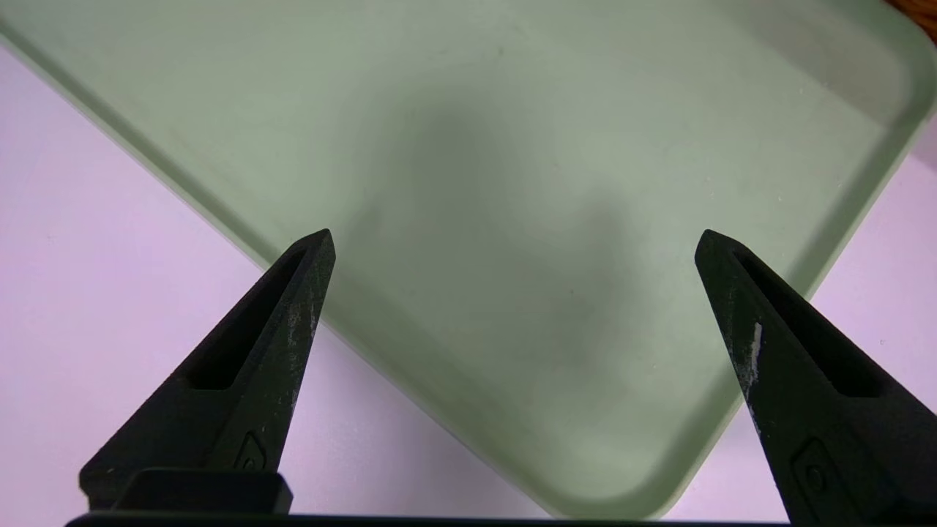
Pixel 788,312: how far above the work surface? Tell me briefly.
It's 11.1 cm up.
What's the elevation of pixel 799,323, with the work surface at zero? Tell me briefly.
Its height is 11.3 cm.
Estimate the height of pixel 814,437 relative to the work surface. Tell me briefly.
Its height is 12.1 cm.
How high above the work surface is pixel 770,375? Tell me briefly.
It's 11.0 cm up.
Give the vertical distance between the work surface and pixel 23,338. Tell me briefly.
It's 0.0 cm up.
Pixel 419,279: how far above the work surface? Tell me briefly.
Its height is 0.0 cm.
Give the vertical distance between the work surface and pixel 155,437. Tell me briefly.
It's 12.8 cm up.
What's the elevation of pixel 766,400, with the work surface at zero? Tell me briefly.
Its height is 10.8 cm.
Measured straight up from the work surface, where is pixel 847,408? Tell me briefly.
Its height is 12.7 cm.
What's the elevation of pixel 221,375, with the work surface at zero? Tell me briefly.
Its height is 11.5 cm.
